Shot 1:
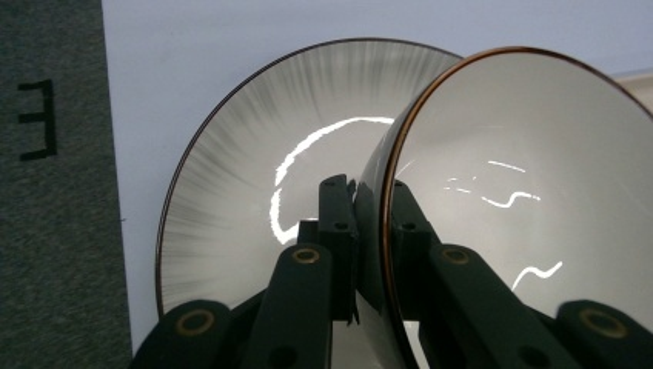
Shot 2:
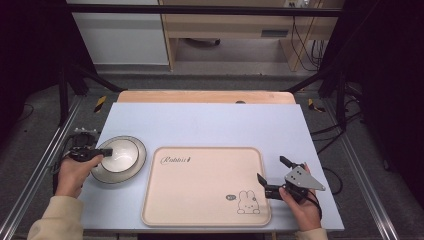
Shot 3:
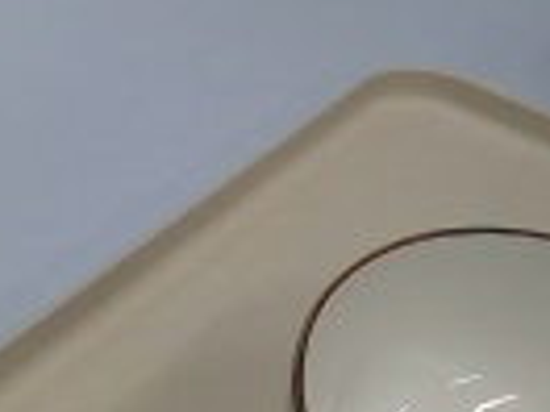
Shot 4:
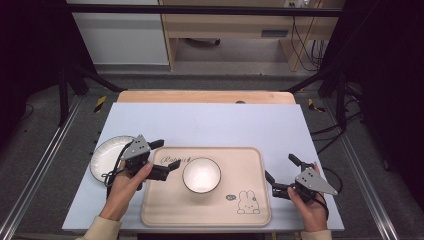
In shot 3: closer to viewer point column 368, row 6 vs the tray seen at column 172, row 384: The tray seen at column 172, row 384
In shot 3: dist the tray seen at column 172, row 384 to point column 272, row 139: 13 centimeters
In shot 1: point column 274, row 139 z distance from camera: 15 centimeters
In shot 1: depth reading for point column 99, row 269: 67 centimeters
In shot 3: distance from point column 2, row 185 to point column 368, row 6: 23 centimeters
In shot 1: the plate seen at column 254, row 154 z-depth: 14 centimeters
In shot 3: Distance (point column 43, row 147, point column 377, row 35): 18 centimeters
